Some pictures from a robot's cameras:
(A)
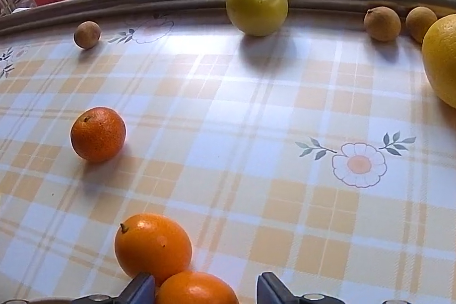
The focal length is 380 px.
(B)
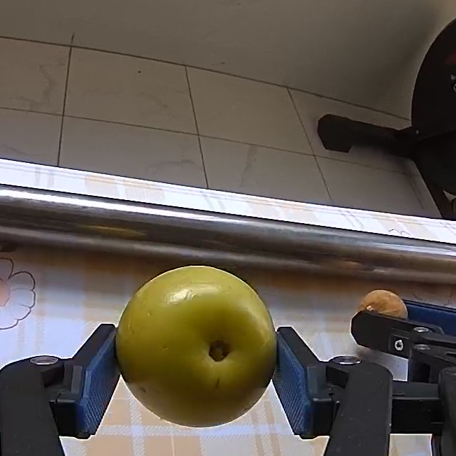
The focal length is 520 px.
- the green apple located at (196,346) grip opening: 4.2 cm
